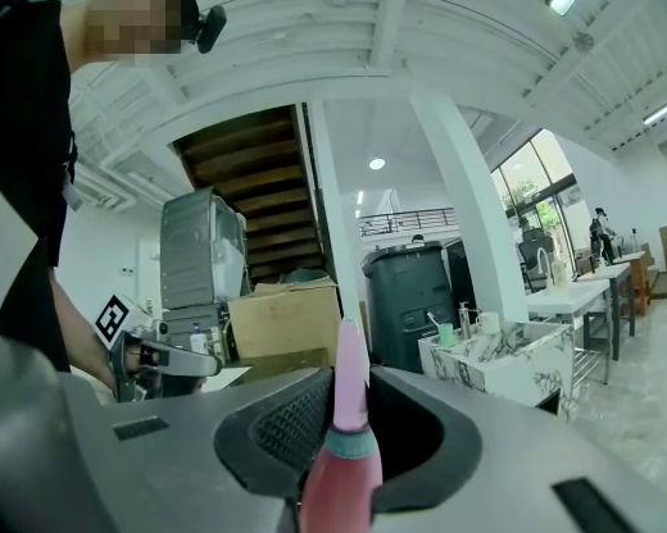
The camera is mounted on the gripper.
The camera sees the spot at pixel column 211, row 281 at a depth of 1.16 m.
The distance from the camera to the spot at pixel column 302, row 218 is 2.34 m.
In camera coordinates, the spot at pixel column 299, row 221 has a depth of 2.34 m.
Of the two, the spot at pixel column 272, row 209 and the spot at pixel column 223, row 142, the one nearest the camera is the spot at pixel column 223, row 142.
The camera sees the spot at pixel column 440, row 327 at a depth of 0.76 m.
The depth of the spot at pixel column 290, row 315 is 0.85 m.
